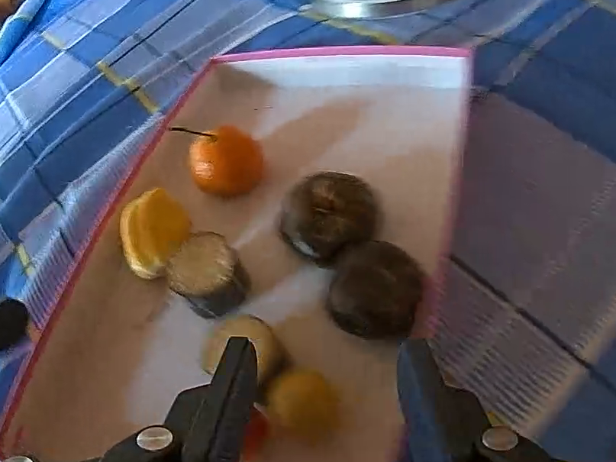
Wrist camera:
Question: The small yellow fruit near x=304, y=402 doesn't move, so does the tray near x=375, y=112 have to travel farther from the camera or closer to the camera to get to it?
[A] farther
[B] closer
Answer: [B] closer

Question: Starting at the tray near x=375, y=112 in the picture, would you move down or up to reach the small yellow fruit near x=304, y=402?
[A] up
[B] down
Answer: [B] down

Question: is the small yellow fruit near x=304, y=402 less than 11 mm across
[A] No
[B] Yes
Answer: [A] No

